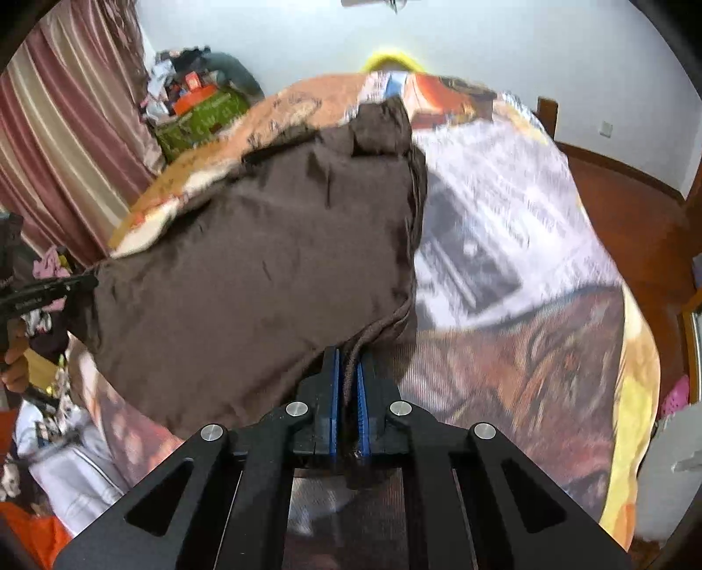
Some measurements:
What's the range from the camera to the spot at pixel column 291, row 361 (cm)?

16.1

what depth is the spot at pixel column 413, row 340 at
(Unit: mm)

172

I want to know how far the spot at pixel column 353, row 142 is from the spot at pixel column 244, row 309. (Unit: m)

0.235

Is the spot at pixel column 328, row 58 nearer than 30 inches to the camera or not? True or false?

False

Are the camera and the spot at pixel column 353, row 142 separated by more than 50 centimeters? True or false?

False

